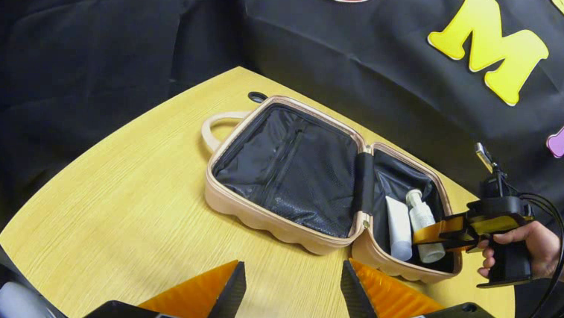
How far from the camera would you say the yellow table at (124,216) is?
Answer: 23.4 centimeters
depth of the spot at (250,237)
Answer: 28.6 centimeters
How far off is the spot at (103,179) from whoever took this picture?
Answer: 25.3 centimeters
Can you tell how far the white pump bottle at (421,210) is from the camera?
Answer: 38.7 centimeters
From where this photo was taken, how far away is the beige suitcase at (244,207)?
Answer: 25.8 centimeters
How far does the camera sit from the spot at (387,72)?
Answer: 52.7 centimeters
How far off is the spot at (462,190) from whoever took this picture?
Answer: 62.7 centimeters
